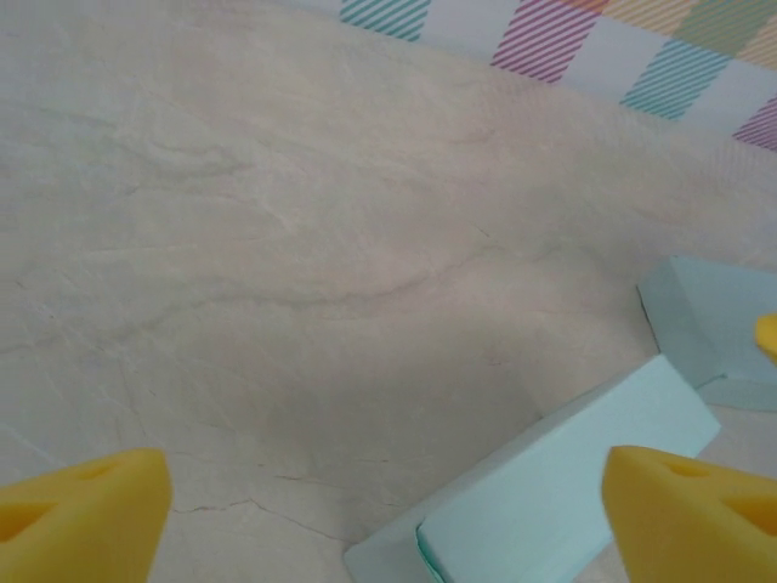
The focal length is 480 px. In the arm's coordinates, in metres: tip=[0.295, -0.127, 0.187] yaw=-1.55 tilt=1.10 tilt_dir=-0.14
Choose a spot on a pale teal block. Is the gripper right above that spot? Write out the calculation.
Pale teal block: at (522, 519)
Where the gripper would land: (279, 565)
Offset right in the picture ~ 0.068 m
Offset up in the picture ~ 0.005 m
Picture right, in the arm's axes = (cos(yaw), sin(yaw)) = (cos(-1.55), sin(-1.55)) = (0.021, -1.000)
Picture up, in the arm's axes = (-sin(yaw), cos(yaw)) = (1.000, 0.021)
Move = offset right * picture right + offset up * picture up = 0.068 * (0.021, -1.000) + 0.005 * (1.000, 0.021) = (0.006, -0.068) m
Target = tip + move = (0.295, -0.127) + (0.006, -0.068) = (0.301, -0.195) m
Distance to move = sqrt(0.006**2 + (-0.068)**2) = 0.068 m
Lined up (within 0.02 m)? 0.068 >= 0.02, so no
